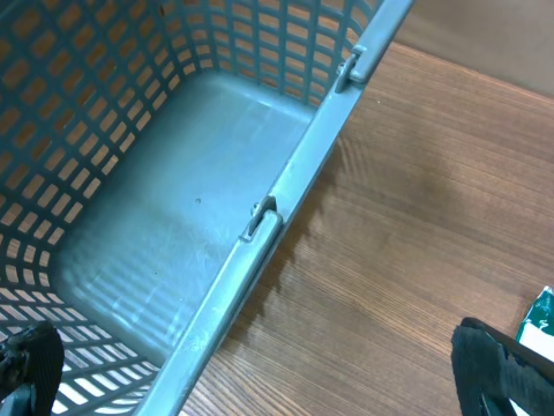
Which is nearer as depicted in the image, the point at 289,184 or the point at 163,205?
the point at 289,184

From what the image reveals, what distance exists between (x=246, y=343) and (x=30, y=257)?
0.846ft

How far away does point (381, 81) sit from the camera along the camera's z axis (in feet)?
1.820

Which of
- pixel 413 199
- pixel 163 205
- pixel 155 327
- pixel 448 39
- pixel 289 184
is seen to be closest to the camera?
pixel 289 184

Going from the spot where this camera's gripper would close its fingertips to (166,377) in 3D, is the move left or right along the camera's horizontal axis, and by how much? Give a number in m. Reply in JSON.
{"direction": "left", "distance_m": 0.039}

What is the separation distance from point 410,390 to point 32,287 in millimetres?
415

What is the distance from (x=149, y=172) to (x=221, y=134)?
10.4 cm

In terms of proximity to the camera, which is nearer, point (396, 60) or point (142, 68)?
point (142, 68)

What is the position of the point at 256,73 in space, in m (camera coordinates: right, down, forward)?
(-0.027, -0.173, 0.481)

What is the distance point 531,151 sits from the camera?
50.1 centimetres

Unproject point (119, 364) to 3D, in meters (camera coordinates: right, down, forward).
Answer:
(-0.145, 0.144, 0.335)

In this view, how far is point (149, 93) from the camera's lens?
0.462 meters

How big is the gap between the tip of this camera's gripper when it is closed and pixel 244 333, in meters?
0.358

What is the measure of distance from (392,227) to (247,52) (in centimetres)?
28.0

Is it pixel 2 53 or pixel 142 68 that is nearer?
pixel 2 53

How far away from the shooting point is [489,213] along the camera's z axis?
473 mm

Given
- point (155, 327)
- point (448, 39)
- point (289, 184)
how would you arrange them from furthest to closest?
point (448, 39), point (155, 327), point (289, 184)

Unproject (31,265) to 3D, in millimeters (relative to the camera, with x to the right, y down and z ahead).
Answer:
(-268, 62, 393)

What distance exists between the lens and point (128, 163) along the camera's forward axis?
46.8cm

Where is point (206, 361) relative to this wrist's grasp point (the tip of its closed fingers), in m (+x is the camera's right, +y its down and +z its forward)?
(-0.024, 0.030, 0.061)

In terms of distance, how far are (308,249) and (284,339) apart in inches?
4.36

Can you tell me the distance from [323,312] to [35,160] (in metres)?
0.350

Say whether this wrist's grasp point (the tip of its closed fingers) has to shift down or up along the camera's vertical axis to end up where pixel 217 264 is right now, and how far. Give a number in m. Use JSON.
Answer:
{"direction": "down", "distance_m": 0.031}

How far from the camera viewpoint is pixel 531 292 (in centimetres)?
43.6

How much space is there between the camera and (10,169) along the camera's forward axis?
34.2 cm

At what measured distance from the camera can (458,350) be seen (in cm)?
9.5

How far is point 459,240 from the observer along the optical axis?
0.462m
